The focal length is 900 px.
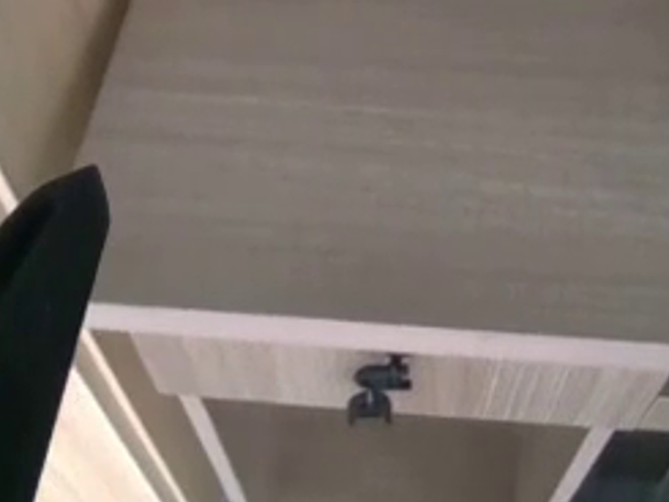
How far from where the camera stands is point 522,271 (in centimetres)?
42.9

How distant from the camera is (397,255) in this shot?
435 millimetres

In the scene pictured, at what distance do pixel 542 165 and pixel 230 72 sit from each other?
17.8cm

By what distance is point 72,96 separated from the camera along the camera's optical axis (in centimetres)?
50.9

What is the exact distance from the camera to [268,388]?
520 millimetres

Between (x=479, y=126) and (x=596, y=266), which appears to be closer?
(x=596, y=266)

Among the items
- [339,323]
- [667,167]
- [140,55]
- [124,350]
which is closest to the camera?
[339,323]

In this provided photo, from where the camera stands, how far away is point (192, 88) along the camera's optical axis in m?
0.49

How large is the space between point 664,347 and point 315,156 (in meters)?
0.20

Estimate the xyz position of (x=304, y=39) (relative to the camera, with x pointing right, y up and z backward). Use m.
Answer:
(-0.017, 0.121, -0.512)

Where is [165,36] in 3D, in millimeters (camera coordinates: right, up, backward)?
(-97, 123, -515)

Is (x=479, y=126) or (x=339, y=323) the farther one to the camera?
(x=479, y=126)

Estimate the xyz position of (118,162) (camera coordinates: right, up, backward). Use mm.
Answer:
(-112, 46, -467)

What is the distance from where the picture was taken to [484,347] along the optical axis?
42.2 cm

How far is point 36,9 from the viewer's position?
457 mm

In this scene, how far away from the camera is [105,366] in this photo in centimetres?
62.1

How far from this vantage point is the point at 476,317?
41.6 centimetres

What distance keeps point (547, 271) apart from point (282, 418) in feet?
2.03

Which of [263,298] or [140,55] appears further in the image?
[140,55]

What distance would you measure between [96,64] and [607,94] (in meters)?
0.30

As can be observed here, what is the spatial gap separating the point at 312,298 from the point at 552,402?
17.5 cm

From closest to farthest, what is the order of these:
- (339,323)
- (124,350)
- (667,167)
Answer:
1. (339,323)
2. (667,167)
3. (124,350)

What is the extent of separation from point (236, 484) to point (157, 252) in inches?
15.19
